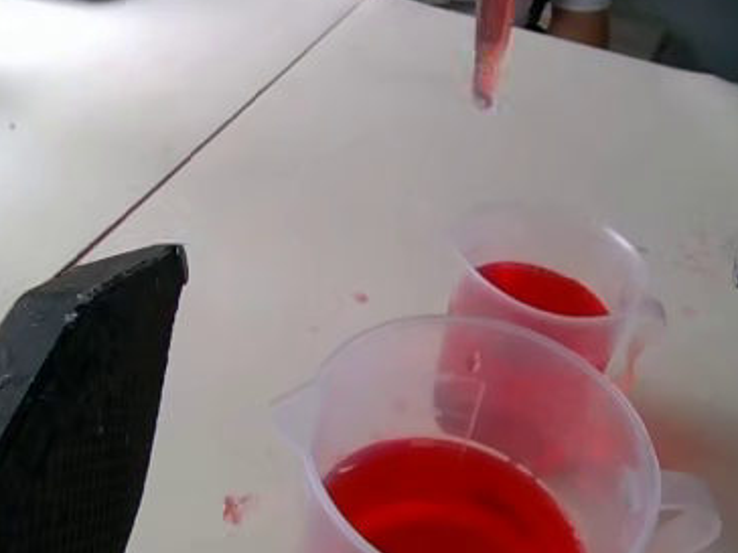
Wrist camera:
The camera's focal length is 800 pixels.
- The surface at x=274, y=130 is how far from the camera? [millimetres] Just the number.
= 515
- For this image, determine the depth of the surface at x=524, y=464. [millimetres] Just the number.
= 260
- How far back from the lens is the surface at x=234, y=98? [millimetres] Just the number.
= 542
